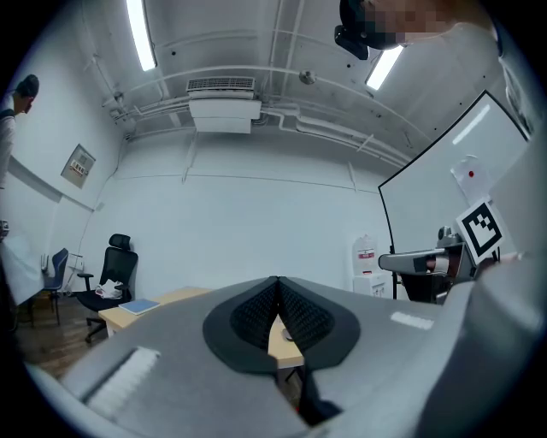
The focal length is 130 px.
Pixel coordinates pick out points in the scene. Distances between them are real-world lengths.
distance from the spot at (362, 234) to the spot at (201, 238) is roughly 2.07 m
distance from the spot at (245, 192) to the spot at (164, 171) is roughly 1.25 m
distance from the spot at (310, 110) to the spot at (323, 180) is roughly 1.11 m
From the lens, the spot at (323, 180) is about 1.79 m away.
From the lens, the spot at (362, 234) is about 1.61 m away.
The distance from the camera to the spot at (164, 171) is 1.44 m.
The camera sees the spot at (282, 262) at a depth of 1.34 m.
